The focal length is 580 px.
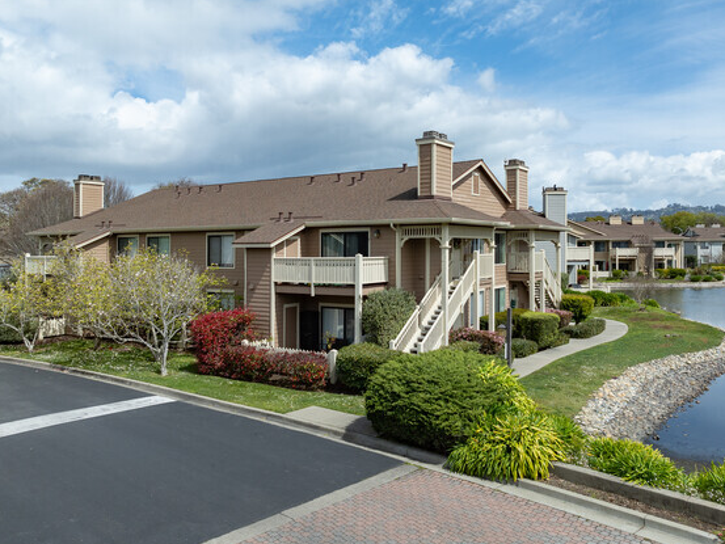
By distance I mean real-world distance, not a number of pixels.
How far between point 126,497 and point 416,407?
492cm

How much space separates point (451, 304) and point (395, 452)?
1062 cm

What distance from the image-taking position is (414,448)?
10.7 meters

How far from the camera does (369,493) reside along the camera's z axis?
9010mm

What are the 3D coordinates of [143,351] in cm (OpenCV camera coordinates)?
(-854, 312, 2286)

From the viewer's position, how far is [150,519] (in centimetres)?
820

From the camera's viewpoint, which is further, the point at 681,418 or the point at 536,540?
the point at 681,418

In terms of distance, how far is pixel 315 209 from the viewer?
2422cm

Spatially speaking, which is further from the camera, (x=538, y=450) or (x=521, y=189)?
(x=521, y=189)

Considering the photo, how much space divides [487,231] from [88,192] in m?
23.2

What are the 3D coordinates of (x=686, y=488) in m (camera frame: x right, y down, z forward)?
(4.75, 3.17, 8.30)

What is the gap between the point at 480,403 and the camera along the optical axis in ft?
33.7

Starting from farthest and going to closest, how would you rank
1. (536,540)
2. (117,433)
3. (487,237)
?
1. (487,237)
2. (117,433)
3. (536,540)

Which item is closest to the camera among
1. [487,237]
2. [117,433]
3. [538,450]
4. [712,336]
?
[538,450]

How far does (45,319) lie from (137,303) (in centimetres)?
1067

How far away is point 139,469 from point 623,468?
7.99m

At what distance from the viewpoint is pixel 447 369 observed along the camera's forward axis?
10937mm

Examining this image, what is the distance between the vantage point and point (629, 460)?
29.1 ft

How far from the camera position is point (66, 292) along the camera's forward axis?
22403 millimetres

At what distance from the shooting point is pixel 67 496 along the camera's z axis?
901cm

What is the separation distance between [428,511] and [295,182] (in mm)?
21583

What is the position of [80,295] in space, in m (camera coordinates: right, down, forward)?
(-9.63, 0.81, 20.09)
